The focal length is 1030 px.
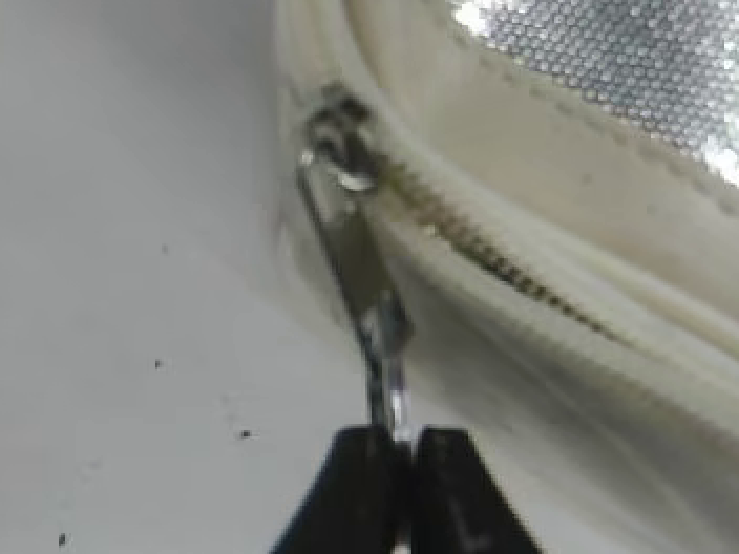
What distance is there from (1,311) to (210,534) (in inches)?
2.67

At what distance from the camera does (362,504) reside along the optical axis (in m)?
0.10

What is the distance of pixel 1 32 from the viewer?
0.797ft

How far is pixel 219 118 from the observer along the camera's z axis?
9.73 inches

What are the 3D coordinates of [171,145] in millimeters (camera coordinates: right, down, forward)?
(-47, -31, 244)

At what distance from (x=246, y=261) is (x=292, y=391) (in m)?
0.03

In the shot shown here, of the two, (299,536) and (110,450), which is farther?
(110,450)

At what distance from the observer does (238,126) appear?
0.25m

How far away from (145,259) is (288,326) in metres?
0.04

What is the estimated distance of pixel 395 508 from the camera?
103 mm

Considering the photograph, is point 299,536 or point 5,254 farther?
point 5,254

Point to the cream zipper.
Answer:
(546, 269)

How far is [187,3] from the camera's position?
251 mm

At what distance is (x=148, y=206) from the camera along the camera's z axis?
0.24 metres

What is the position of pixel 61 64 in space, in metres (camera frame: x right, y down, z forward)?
(-0.073, -0.051, 0.244)

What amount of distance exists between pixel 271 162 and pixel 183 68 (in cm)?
3.1

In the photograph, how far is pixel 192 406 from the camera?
235 millimetres

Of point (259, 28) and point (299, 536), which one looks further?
point (259, 28)
